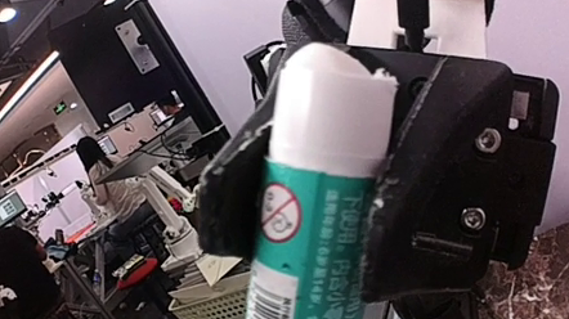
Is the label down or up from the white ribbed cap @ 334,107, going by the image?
Down.
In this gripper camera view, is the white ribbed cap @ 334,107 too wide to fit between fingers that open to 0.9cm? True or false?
True.
